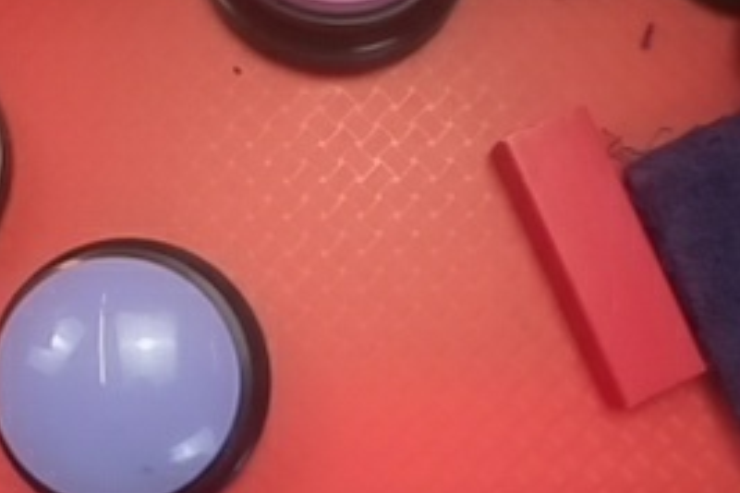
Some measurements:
Operator: The gripper's maximum opening is 5 cm. Is the red block @ <600, 256> too wide to go between the fingers?
Robot: no
Operator: Identify the direction, left or right, in which the red block @ <600, 256> must move to be horizontally centred in the picture.
Robot: left
